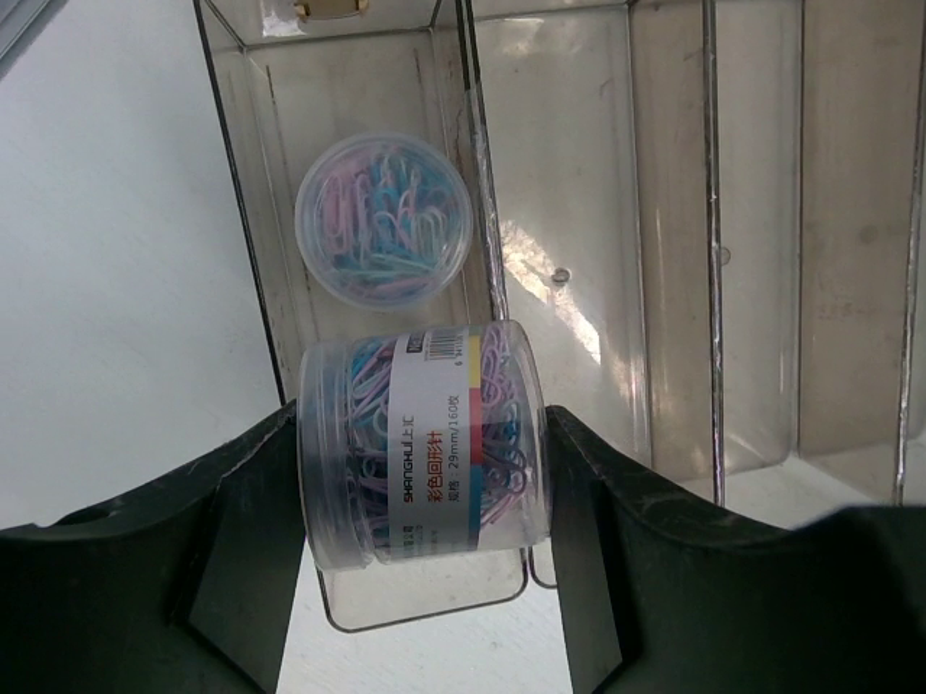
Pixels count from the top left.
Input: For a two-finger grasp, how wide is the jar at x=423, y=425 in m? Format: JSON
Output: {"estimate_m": 0.055}
